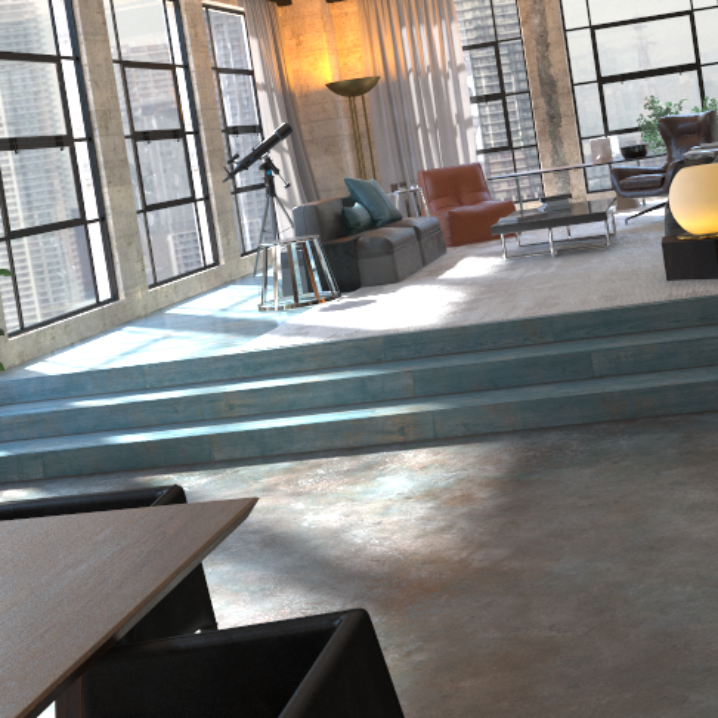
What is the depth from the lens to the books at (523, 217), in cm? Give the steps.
Edges: (499, 221), (547, 216)
Physical size parallel to the image plane: about 39.0 cm
Apparent size = sqrt((547 - 499)^2 + (221 - 216)^2) = 48 px
Focal length: about 1310 px
Distance from the camera = focal length * physical size / apparent size = 1310 * 39.0 / 48 = 1064.4 cm
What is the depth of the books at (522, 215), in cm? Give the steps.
Edges: (503, 220), (547, 215)
Physical size parallel to the image plane: about 35.8 cm
Apparent size = sqrt((547 - 503)^2 + (220 - 215)^2) = 44 px
Distance from the camera = focal length * physical size / apparent size = 1310 * 35.8 / 44 = 1065.9 cm
